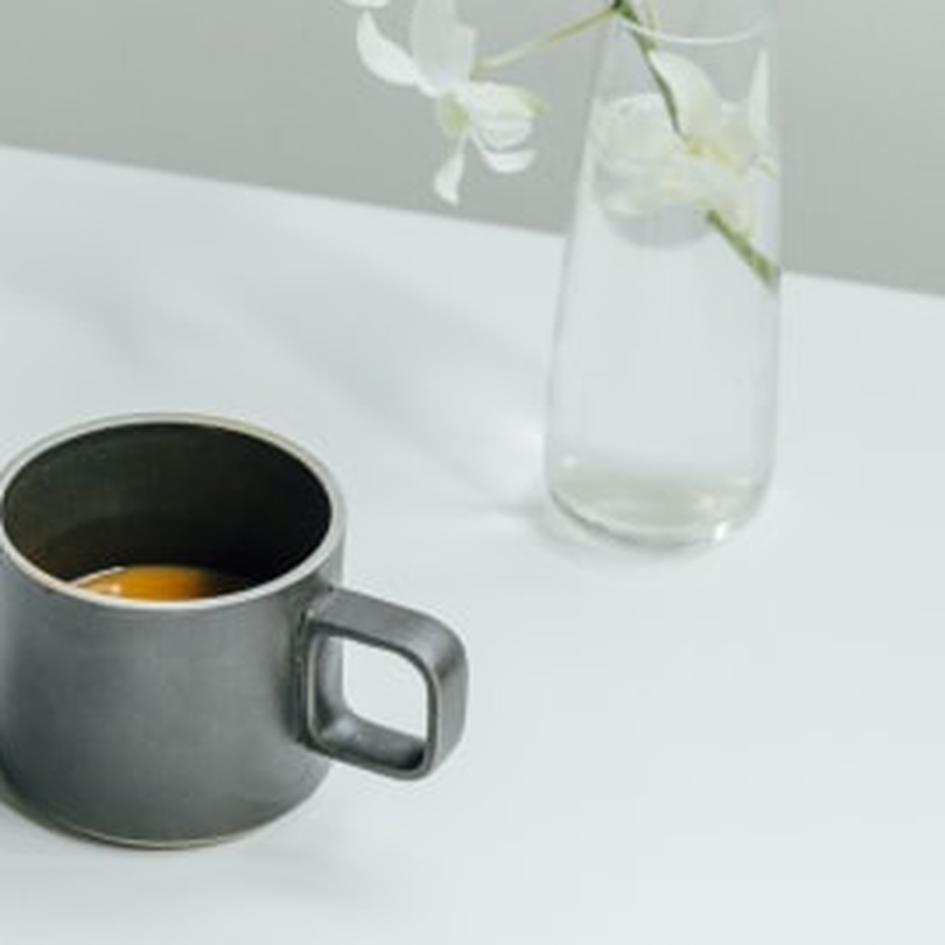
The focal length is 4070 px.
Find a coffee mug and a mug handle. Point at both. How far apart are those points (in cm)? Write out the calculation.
Coffee mug: pixel (187, 635), depth ≈ 96.7 cm
Mug handle: pixel (390, 638), depth ≈ 96.3 cm
Offset in the image plane ≈ 4.8 cm
Depth offset = 96.7 − 96.3 = 0.4 cm
Distance = √(offset in the image plane² + depth offset²) = √(4.8² + 0.4²) = 4.8 cm
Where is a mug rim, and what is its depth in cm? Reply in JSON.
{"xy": [169, 421], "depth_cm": 104.2}
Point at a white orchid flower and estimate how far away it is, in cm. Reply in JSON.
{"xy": [453, 85], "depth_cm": 101.4}
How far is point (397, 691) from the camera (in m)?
1.05
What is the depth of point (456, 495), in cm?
113.6
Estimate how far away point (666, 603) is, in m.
1.09
